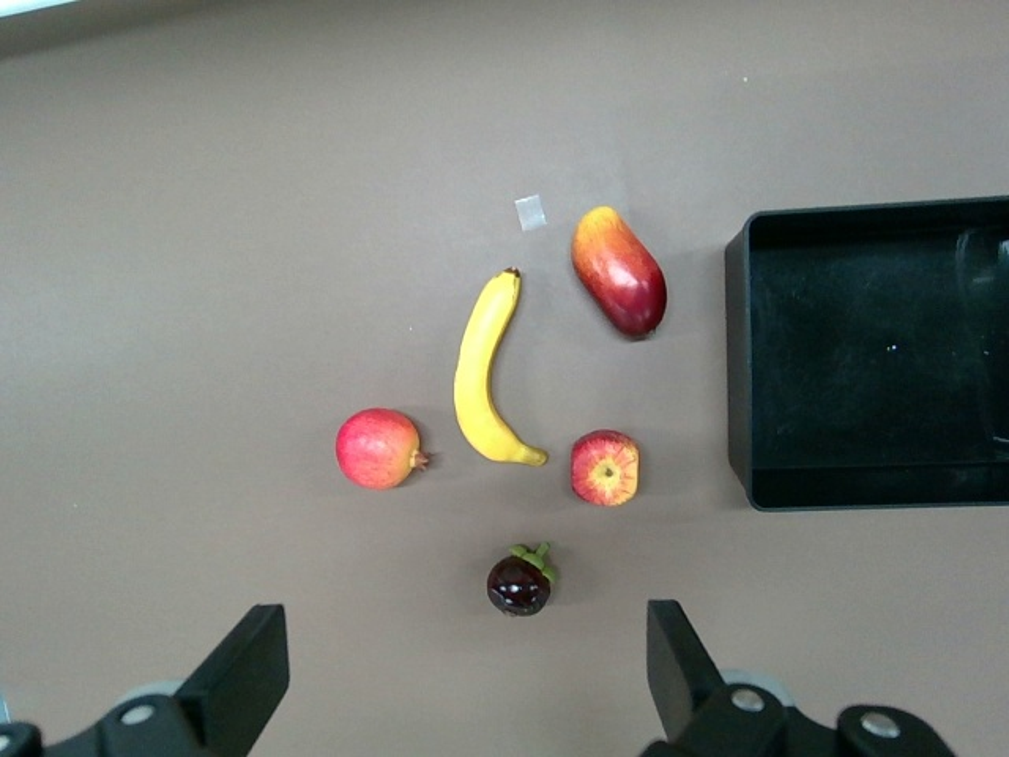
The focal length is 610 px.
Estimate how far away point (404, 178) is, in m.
0.59
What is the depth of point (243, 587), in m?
0.65
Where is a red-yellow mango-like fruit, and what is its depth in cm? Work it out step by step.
Position in the image: (618, 268)
Opposite edges: (581, 219), (657, 324)
Size in the image = √((657 − 581)² + (324 − 219)²) = 130 px
Physical size ≈ 11.5 cm
Depth = focal length × physical size / size in the image = 610 × 11.5 / 130 = 54.0 cm
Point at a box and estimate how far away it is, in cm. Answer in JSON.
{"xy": [867, 311], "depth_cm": 56.3}
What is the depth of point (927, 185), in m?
0.55
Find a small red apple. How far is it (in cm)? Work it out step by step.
Position in the image: (604, 456)
Opposite edges: (605, 429), (605, 505)
Size in the image = 505 − 429 = 76 px
Physical size ≈ 6.7 cm
Depth = focal length × physical size / size in the image = 610 × 6.7 / 76 = 53.8 cm
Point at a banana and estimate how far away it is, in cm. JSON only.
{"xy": [492, 437], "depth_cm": 57.7}
